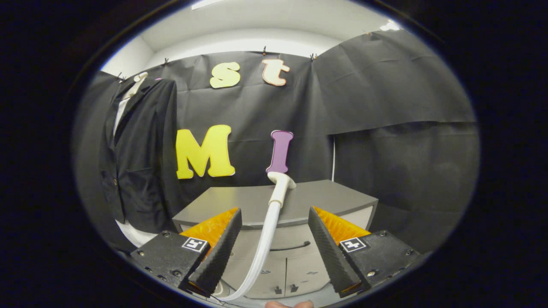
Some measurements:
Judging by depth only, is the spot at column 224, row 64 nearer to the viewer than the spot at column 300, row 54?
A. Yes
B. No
A
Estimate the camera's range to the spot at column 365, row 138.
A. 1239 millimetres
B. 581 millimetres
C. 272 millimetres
B
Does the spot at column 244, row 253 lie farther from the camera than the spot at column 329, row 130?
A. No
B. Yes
A
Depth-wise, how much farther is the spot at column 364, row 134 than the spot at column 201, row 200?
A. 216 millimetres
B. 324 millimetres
A
